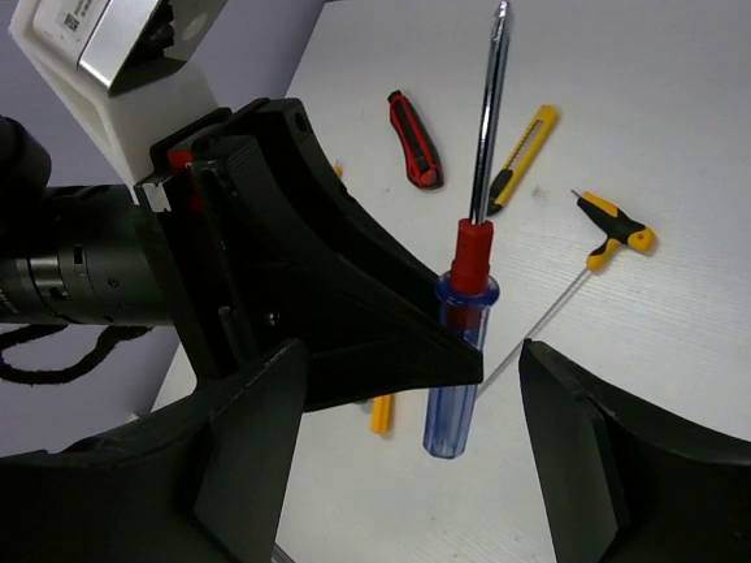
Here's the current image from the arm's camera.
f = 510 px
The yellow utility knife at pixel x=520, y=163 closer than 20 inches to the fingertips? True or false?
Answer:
true
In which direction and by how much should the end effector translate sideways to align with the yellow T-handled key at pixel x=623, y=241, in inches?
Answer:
right by 7 inches
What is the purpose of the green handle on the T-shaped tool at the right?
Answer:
The T-shaped tool's handle is not green; it is yellow and black.
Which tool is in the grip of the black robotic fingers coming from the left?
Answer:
A screwdriver
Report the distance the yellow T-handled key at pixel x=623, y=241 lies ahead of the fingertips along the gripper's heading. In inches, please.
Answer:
roughly 9 inches
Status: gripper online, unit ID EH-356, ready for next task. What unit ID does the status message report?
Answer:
EH-356
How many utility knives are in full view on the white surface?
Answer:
Two
